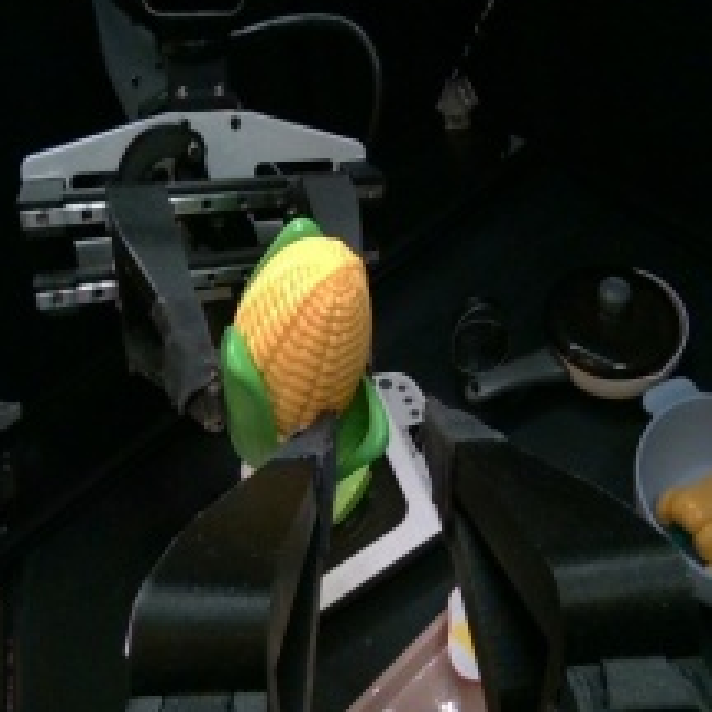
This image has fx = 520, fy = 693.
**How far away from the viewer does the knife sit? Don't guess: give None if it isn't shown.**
None

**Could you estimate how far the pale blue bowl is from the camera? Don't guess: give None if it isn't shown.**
It's 16.1 in away.

